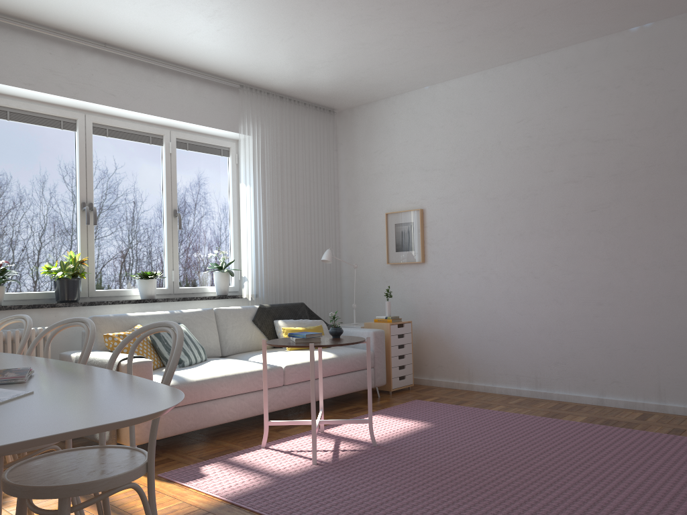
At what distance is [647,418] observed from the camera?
13.9 ft

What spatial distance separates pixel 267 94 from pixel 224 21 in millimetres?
1514

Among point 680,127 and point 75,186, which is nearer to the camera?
point 680,127

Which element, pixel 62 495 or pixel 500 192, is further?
pixel 500 192

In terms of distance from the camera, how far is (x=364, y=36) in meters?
4.56

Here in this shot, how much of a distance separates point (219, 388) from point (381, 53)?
298 cm

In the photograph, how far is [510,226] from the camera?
5213 millimetres

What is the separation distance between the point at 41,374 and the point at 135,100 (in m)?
3.46

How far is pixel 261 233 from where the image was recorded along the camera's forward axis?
5.62 m

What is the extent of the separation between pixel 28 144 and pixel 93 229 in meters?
0.77

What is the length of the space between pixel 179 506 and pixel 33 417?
176 cm

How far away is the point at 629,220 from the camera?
4557mm

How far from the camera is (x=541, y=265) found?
5.03 meters

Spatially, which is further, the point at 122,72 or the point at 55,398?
the point at 122,72

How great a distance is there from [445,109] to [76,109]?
127 inches

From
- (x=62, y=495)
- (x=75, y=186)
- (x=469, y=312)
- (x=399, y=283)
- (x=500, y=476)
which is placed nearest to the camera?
(x=62, y=495)

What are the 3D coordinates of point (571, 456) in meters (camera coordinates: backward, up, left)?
(-3.36, -1.06, -1.29)

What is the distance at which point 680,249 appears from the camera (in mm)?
4325

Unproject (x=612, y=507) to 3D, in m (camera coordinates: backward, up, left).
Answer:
(-2.61, -1.05, -1.18)

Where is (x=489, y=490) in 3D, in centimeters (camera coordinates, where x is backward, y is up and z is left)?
(-287, -107, -70)

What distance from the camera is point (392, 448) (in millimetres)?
3626

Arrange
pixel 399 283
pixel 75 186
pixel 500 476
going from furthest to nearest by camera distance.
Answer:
pixel 399 283
pixel 75 186
pixel 500 476

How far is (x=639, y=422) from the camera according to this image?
4.12 meters
